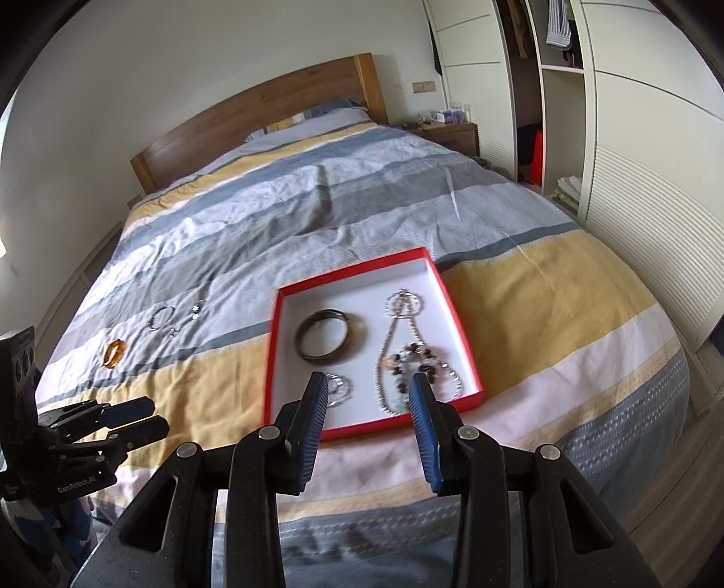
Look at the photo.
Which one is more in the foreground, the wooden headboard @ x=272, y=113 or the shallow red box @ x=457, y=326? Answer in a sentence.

The closer one is the shallow red box.

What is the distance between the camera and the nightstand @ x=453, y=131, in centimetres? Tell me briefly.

Approximately 143.9 centimeters.

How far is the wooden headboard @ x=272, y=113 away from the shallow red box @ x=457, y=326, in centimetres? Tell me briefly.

About 187.2 centimeters.

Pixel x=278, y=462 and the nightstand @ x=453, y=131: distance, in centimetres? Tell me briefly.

Best guess: 187.5 centimeters.

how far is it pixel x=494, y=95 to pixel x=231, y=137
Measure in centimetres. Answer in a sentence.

That's roughly 165.5 centimeters.

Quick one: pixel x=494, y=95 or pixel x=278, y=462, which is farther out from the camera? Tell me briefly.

Probably pixel x=494, y=95.

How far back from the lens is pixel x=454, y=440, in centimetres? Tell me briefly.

About 7.9 centimeters.

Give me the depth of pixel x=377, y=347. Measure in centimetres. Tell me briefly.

Approximately 31.3 centimeters.

